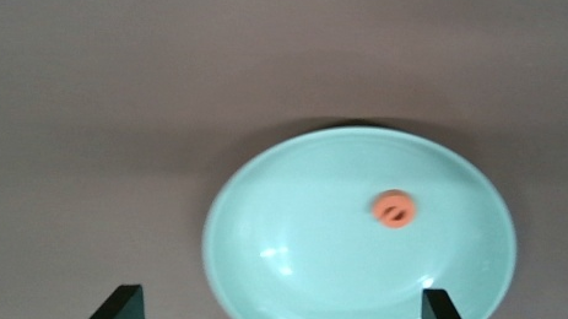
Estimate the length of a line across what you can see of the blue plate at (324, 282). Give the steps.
Actual span: about 19.8 cm
Edges: (204, 247), (514, 247)
Span in pixels = 514 - 204 = 310 px
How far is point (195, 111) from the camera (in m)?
0.294
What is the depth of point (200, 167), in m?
0.312
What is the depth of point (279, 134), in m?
0.298
